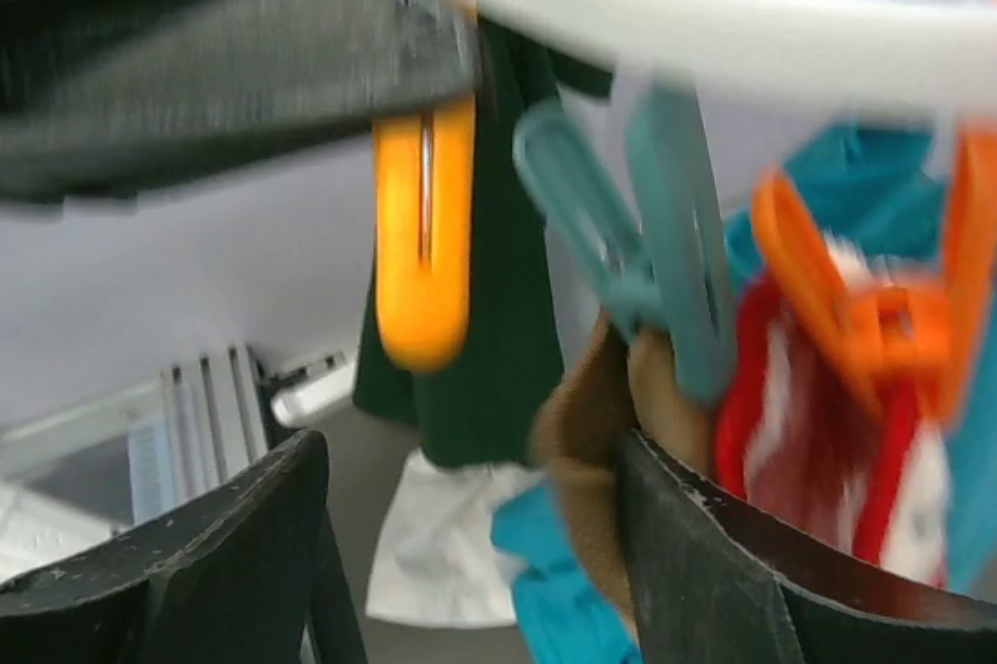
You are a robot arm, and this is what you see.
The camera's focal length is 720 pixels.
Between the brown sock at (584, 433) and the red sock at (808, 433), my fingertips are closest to the brown sock.
